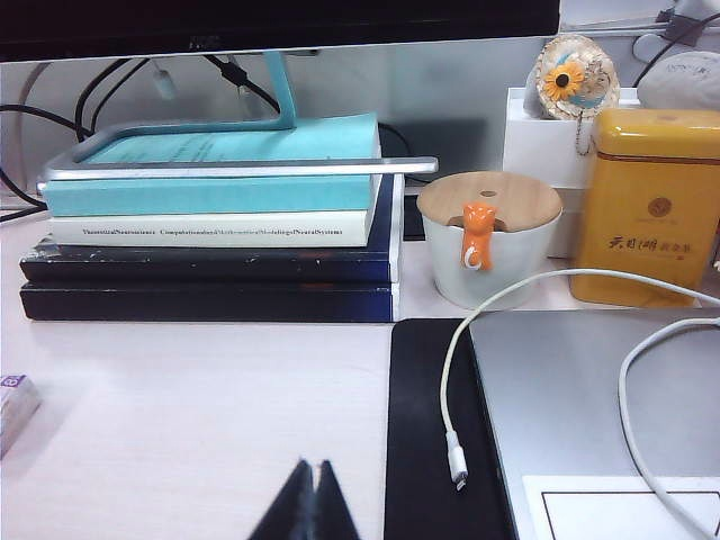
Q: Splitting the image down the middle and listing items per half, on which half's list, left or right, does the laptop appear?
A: right
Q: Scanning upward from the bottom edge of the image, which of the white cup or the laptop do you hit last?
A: the white cup
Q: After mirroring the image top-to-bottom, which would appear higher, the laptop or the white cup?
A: the laptop
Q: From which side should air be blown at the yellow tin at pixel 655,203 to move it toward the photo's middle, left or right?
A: right
